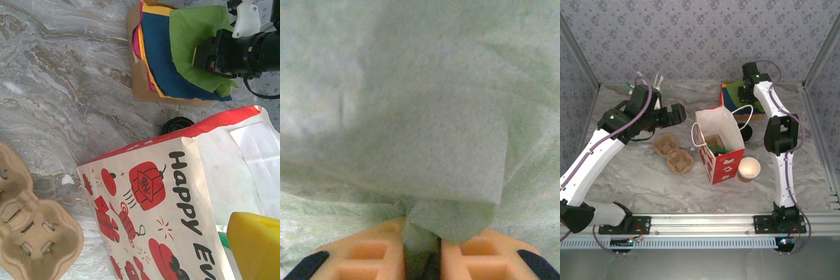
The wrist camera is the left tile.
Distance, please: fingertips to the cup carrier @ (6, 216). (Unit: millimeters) Around 250 mm, I'd say.
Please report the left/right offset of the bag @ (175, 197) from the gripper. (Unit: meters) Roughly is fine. 0.05 m right to line up with the bag @ (175, 197).
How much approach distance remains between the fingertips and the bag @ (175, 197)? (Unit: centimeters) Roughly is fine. 8 cm in the pointing direction.
